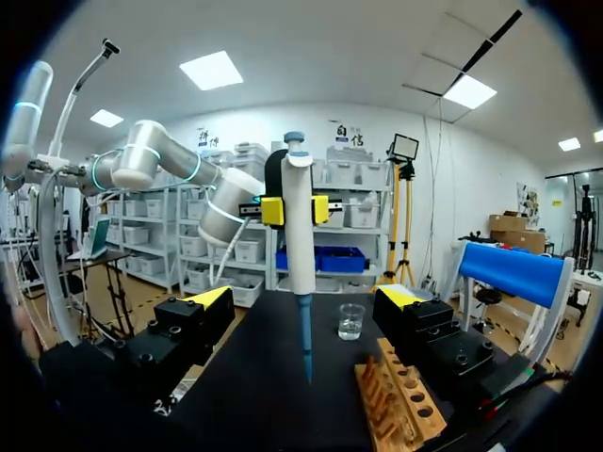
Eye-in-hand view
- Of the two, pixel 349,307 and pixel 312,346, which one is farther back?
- That would be pixel 349,307.
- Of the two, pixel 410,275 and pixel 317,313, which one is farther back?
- That would be pixel 410,275.
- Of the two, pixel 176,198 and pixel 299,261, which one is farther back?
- That would be pixel 176,198.
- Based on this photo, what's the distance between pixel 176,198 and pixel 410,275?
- They're about 309.9 cm apart.
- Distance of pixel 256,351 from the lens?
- I'd say 37.3 cm.
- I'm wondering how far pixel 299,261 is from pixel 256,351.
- It comes to 35.6 cm.
